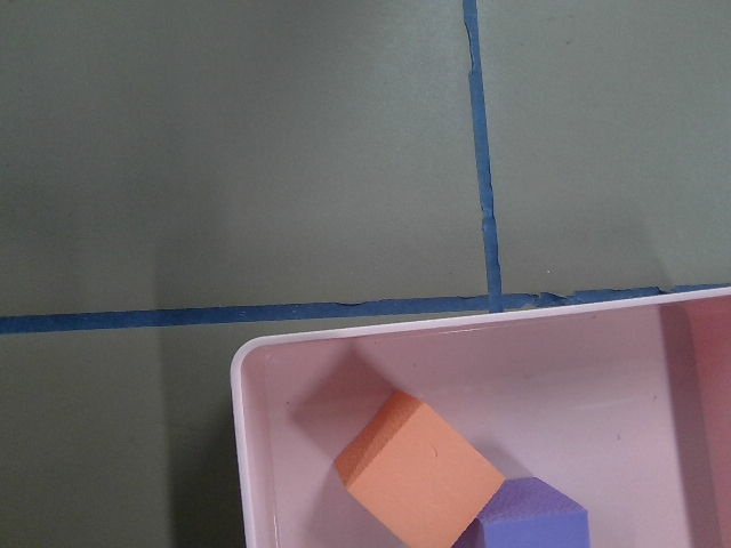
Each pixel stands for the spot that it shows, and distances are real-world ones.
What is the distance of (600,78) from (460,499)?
0.314 metres

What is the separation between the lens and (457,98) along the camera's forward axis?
37.3 centimetres

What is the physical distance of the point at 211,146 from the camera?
0.341 m

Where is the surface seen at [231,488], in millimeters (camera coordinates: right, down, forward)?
(-82, 128, 323)

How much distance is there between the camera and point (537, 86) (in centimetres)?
38.5

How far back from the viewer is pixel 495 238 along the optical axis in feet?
1.207

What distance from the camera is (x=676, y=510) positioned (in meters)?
0.368

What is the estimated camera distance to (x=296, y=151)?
350 millimetres

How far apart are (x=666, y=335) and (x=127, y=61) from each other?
411mm

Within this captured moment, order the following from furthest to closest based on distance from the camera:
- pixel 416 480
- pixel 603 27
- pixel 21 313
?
pixel 603 27 → pixel 21 313 → pixel 416 480

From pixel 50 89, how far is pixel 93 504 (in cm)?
25.2

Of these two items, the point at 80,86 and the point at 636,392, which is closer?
the point at 80,86

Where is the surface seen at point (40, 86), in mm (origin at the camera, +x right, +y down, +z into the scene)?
(-201, -118, 327)

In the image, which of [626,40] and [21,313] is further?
[626,40]

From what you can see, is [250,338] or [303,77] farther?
[303,77]

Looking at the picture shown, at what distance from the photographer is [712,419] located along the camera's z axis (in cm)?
37.5

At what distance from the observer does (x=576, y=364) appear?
36.7 centimetres

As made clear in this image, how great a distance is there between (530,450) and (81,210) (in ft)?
1.066

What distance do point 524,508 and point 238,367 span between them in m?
0.184

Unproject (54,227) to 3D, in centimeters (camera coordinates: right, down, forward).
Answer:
(-18.8, -3.0, 32.0)

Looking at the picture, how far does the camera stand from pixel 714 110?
1.343 feet

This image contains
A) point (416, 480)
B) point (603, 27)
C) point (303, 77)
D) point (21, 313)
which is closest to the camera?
point (416, 480)

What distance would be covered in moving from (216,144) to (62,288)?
0.128 m
